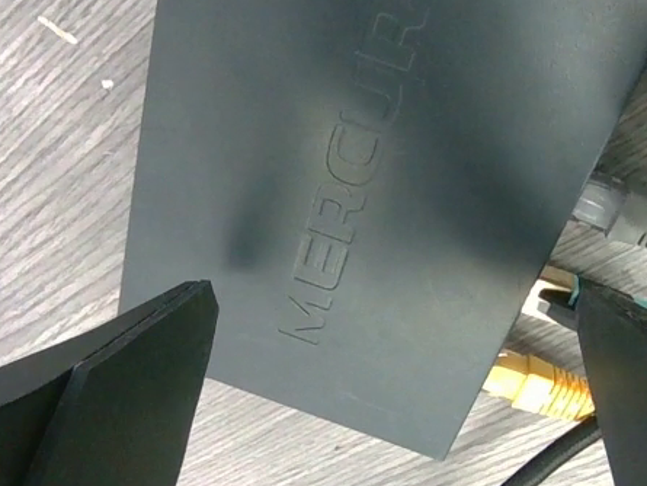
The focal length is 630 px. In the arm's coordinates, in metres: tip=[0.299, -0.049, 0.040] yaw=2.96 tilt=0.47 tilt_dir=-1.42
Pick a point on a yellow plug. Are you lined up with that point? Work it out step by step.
Yellow plug: at (544, 390)
Going straight down, the gripper lands at: (396, 283)
Gap right in the image ≈ 0.039 m
Gap up in the image ≈ -0.037 m
Image right, in the arm's axes = (cos(yaw), sin(yaw)) = (cos(2.96), sin(2.96)) = (-0.984, 0.181)
Image up, in the arm's axes = (-sin(yaw), cos(yaw)) = (-0.181, -0.984)
Move = gap right × image right + gap up × image up = 0.039 × (-0.984, 0.181) + (-0.037) × (-0.181, -0.984) = (-0.032, 0.043) m
New position = tip + move = (0.299, -0.049) + (-0.032, 0.043) = (0.267, -0.006) m
Distance to move = √((-0.032)² + 0.043²) = 0.054 m
Lined up (within 0.02 m)? 0.054 ≥ 0.02, so no
